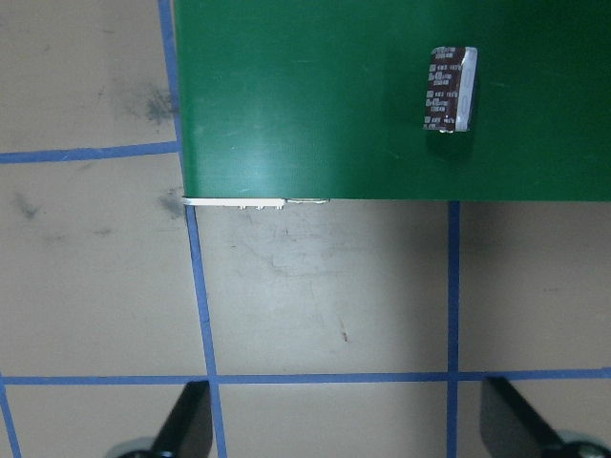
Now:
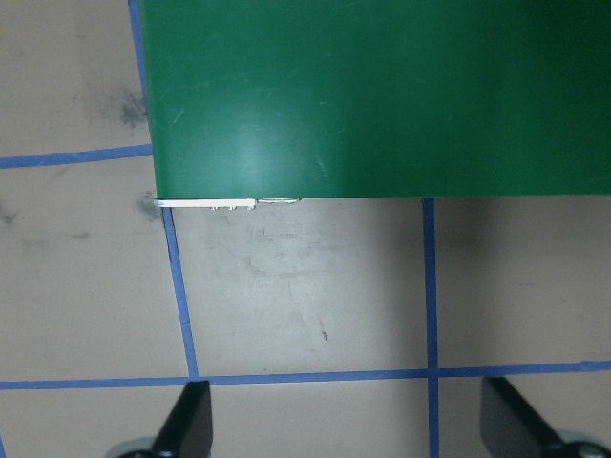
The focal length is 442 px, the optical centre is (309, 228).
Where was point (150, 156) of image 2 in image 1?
[175, 154]
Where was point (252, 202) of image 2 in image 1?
[281, 202]
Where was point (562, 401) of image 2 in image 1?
[581, 406]
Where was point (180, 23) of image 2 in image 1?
[215, 20]
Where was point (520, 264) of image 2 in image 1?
[544, 269]
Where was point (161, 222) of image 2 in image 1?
[184, 220]
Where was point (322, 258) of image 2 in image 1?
[344, 259]
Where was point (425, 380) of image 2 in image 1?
[444, 383]
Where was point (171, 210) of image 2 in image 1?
[194, 208]
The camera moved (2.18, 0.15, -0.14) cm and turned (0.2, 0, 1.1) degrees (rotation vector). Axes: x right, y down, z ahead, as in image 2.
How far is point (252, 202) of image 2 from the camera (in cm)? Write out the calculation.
Match in image 1: (281, 202)
Lens distortion: small
Corrected for the turn = (281, 202) rotated by (-0.2, 0, -1.1) degrees = (281, 204)
Shift in x = 281 - 252 = 29 px
Pixels from centre = 281 - 309 = -28 px
Depth = (focal length · move right - pixels from centre · move ahead) / shift = (442 · 2.18 - (-28) · (-0.14)) / 29 = (963.56 - 3.92) / 29 = 959.64 / 29 = 33.1 cm
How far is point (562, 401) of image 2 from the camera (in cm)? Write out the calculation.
Match in image 1: (581, 406)
Lens distortion: small
Corrected for the turn = (581, 406) rotated by (-0.2, 0, -1.1) degrees = (585, 403)
Shift in x = 585 - 562 = 23 px
Pixels from centre = 585 - 309 = 276 px
Depth = (focal length · move right - pixels from centre · move ahead) / shift = (442 · 2.18 - 276 · (-0.14)) / 23 = (963.56 - (-38.64)) / 23 = 1002.2 / 23 = 43.6 cm
